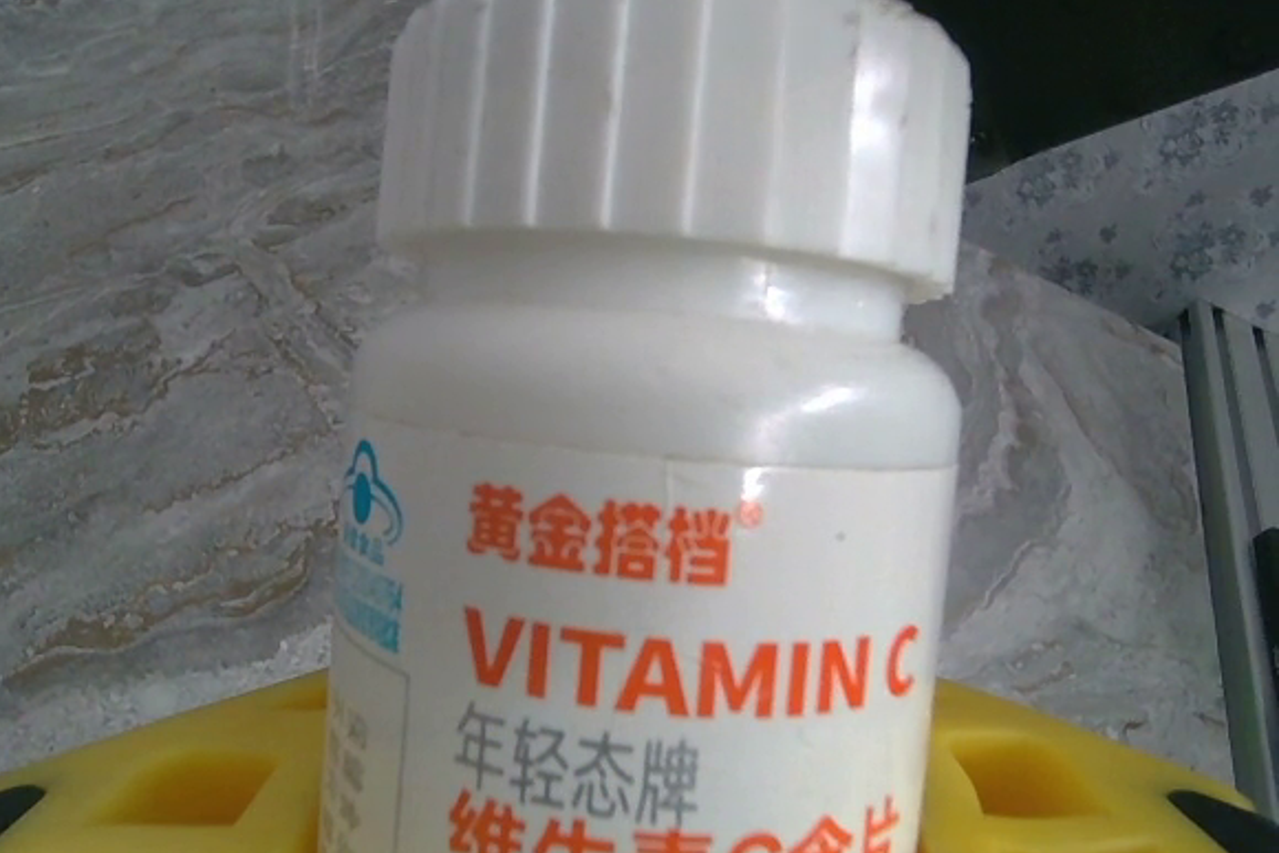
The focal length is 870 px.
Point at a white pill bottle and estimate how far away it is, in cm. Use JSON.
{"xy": [649, 472], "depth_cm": 4.5}
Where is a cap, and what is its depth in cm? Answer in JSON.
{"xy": [753, 104], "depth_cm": 4.5}
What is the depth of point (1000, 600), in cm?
38.0
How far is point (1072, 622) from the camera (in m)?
0.382
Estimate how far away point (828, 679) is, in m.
0.047
